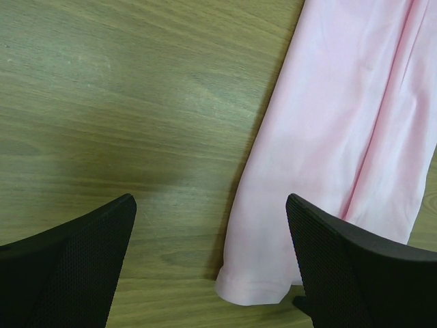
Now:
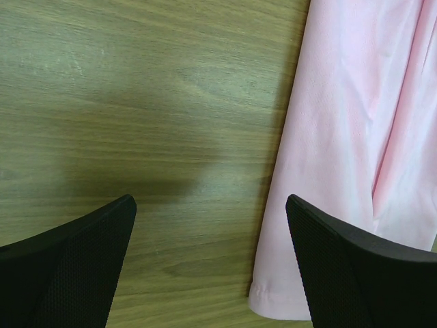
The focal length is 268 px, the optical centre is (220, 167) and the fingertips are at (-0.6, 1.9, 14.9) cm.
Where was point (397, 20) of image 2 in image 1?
[380, 40]
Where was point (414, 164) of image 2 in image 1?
[390, 173]
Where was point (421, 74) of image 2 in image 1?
[399, 91]
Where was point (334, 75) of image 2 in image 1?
[319, 84]
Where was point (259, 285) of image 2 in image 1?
[227, 271]
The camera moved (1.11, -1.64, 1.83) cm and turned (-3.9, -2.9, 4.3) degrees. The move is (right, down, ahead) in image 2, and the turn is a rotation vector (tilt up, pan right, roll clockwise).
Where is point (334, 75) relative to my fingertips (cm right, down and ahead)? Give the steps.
Match in image 1: (319, 84)
Lens distortion: too large to triangulate
Depth ≈ 20.8 cm
Right of the camera ≈ 9.0 cm
Down from the camera ≈ -7.2 cm
Offset = (right, down, depth) - fingertips = (9.0, -7.2, 20.8) - (-0.6, 1.9, 14.9) = (9.6, -9.1, 5.9) cm
Would the fingertips close on that exact spot? no
